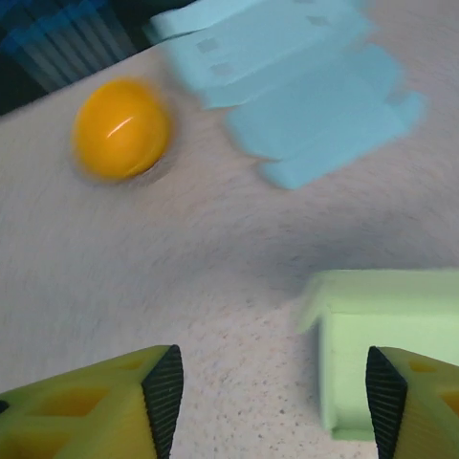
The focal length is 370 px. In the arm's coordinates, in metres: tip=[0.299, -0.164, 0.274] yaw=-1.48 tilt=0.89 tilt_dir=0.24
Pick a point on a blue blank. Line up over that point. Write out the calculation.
Blue blank: pixel (293, 91)
Spot straight below the gripper: (325, 381)
Error right in the picture: about -0.024 m
Error up in the picture: about 0.333 m
Picture right, in the arm's axes = (cos(yaw), sin(yaw)) = (cos(-1.48), sin(-1.48)) = (0.091, -0.996)
Picture up, in the arm's axes = (-sin(yaw), cos(yaw)) = (0.996, 0.091)
Move = error right * picture right + error up * picture up = -0.024 * (0.091, -0.996) + 0.333 * (0.996, 0.091) = (0.329, 0.054) m
Target = tip + move = (0.299, -0.164) + (0.329, 0.054) = (0.628, -0.110) m
Length of the move = sqrt(0.329^2 + 0.054^2) = 0.333 m
Lined up to begin with (within 0.02 m)? 0.333 >= 0.02, so no
